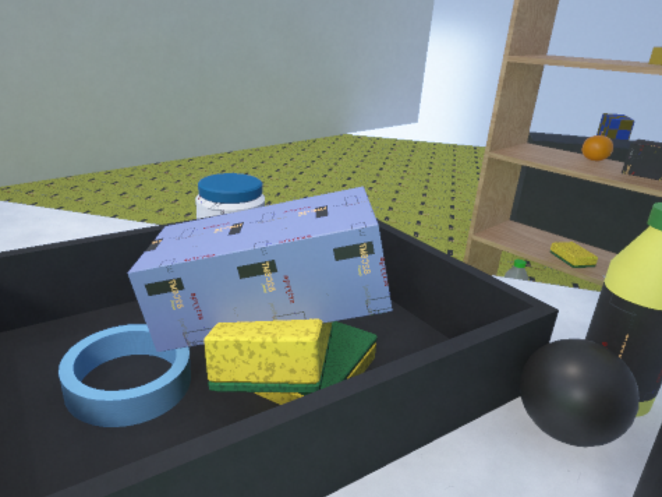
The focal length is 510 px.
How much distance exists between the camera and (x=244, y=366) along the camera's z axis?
0.324 metres

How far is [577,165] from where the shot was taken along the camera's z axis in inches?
47.39

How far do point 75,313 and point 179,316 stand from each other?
0.615 feet

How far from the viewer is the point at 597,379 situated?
338 millimetres

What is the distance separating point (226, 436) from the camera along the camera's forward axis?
0.253 meters

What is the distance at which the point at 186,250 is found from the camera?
0.351 meters

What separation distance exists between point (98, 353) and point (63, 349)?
0.044 metres

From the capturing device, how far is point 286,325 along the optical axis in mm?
339

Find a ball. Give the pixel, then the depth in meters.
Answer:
(579, 392), 0.337 meters

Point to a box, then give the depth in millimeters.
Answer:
(264, 268), 335 millimeters

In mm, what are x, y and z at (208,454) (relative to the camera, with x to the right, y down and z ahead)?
(-60, 100, 242)

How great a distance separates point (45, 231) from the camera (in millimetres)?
652

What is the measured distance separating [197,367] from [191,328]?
77 mm

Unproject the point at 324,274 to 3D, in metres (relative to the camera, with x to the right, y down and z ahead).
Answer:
(-0.005, 0.017, 0.339)

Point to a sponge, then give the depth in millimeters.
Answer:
(268,356), 321 millimeters

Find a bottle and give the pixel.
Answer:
(651,296)

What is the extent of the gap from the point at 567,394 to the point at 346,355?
0.510 feet

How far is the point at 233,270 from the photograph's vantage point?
335mm
